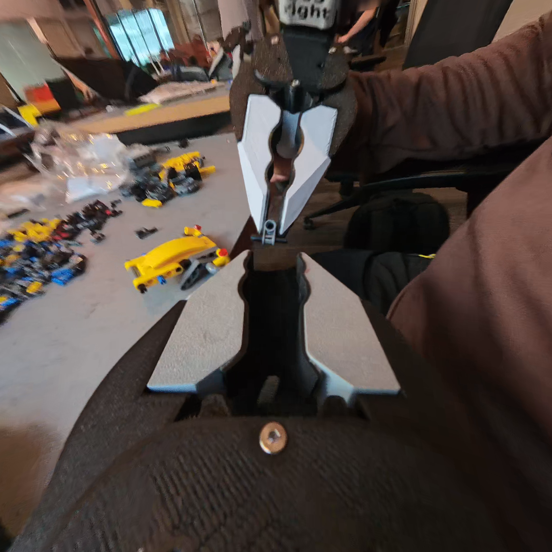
The yellow assembly at (173, 262) — depth?
=> The yellow assembly at (173, 262) sits about 20.7 centimeters away.
Depth reading at the surface at (246, 113)?
=> It's about 16.2 centimeters away.
What's the depth of the connector at (269, 233) in this frame?
=> About 15.0 centimeters.
Camera distance of the surface at (487, 240)?
=> 14.4 centimeters from the camera.
